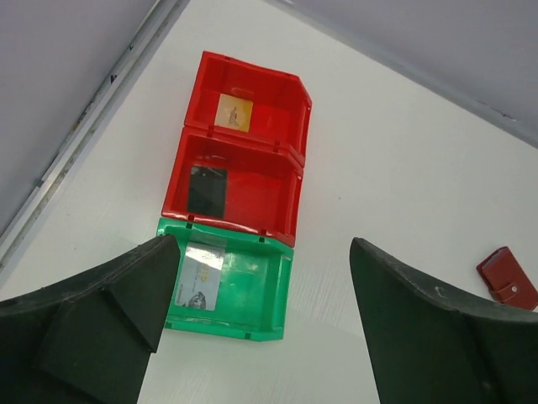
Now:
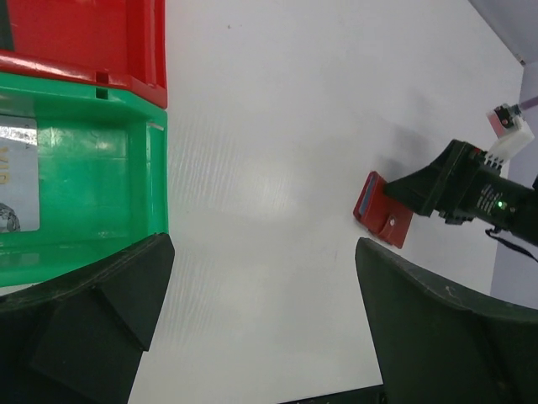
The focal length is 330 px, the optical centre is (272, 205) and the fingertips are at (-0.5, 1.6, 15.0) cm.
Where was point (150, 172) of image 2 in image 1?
[278, 285]
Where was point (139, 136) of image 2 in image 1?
[276, 263]
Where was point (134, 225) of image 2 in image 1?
[264, 318]
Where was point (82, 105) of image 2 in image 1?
[250, 244]
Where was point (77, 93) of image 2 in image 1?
[250, 239]
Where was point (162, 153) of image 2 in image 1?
[287, 274]
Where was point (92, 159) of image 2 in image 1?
[248, 273]
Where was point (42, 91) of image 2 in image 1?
[232, 236]
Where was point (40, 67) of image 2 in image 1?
[235, 226]
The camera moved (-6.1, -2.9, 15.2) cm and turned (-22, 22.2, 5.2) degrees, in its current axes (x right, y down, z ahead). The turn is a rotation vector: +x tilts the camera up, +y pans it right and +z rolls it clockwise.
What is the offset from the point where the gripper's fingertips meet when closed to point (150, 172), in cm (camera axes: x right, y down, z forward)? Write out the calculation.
In image 1: (278, 285)
Lens distortion: small
With the camera's turn undone = (278, 285) rotated by (22, -22.2, -5.2) degrees = (146, 161)
Disparity in y = 161 - 172 = -11 px
Pixels from centre = 161 - 205 = -44 px
Depth = (focal length × move down - pixels from centre × move ahead) / disparity = (330 × (-2.9) - (-44) × 15.2) / (-11) = (-957 - (-668.8)) / (-11) = -288.2 / (-11) = 26.2 cm
Right of the camera = (x - centre x) × depth / focal length = (150 - 272) × 26.2 / 330 = -9.7 cm
Down from the camera = (y - centre y) × depth / focal length = (172 - 205) × 26.2 / 330 = -2.6 cm
From the fingertips = (right, down, depth) - fingertips = (-9.7, -2.6, 26.2) - (-0.5, 1.6, 15.0) = (-9.2, -4.2, 11.2) cm
Between the fingers? no
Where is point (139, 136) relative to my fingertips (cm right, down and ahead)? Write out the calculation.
In image 1: (276, 263)
Lens distortion: small
With the camera's turn undone = (276, 263) rotated by (22, -22.2, -5.2) degrees = (140, 138)
Disparity in y = 138 - 136 = 2 px, too small to triangulate
Depth by eye ≈ 26.4 cm
Right of the camera = (x - centre x) × depth / focal length = (139 - 272) × 26.4 / 330 = -10.6 cm
Down from the camera = (y - centre y) × depth / focal length = (136 - 205) × 26.4 / 330 = -5.5 cm
From the fingertips = (right, down, depth) - fingertips = (-10.6, -5.5, 26.4) - (-0.5, 1.6, 15.0) = (-10.1, -7.1, 11.4) cm
Between the fingers? no
